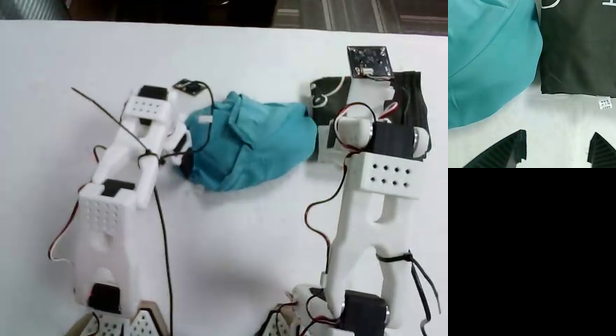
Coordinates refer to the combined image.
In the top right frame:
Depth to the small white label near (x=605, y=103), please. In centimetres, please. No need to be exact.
Roughly 22 centimetres.
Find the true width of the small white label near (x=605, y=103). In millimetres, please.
Roughly 13 millimetres.
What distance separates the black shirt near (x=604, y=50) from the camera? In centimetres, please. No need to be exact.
Roughly 22 centimetres.
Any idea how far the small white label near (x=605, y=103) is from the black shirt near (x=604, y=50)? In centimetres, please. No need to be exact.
Roughly 6 centimetres.
